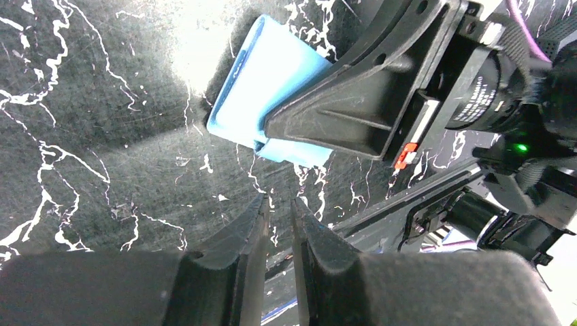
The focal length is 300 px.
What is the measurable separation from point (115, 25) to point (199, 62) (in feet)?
0.150

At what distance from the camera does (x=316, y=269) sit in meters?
0.056

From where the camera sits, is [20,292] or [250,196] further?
[250,196]

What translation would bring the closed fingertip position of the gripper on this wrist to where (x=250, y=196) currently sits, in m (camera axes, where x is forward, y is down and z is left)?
(0.098, 0.008, 0.025)

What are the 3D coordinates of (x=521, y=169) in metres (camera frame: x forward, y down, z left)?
(0.205, 0.003, -0.168)

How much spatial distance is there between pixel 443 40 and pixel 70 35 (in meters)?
0.189

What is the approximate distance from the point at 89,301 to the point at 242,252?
0.048 meters

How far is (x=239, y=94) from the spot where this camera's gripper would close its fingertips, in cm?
7.8

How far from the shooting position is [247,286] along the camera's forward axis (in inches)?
2.97

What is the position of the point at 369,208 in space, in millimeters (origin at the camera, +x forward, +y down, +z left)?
(351, 51, -103)

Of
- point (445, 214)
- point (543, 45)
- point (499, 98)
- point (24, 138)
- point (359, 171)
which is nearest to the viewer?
point (24, 138)

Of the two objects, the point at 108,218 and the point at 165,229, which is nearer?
the point at 108,218

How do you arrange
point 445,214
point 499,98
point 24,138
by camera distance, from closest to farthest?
1. point 24,138
2. point 499,98
3. point 445,214

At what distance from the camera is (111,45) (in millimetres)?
150

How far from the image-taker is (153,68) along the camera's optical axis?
16.5 cm

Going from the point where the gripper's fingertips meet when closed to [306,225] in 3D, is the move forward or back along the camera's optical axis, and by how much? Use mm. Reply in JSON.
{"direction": "back", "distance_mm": 49}

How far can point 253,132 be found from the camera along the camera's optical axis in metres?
0.203

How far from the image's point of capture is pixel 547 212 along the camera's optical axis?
221 mm

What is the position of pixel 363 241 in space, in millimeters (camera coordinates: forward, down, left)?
(385, 99, -106)

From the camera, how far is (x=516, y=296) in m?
0.031

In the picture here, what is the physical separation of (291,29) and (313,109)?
5.7cm

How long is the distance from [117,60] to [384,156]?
172mm

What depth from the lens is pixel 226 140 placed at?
0.210 metres

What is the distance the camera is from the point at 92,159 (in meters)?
0.172

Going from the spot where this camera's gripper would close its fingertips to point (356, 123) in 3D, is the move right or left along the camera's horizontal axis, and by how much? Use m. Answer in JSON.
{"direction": "right", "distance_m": 0.052}

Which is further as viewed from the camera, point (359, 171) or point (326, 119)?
point (359, 171)
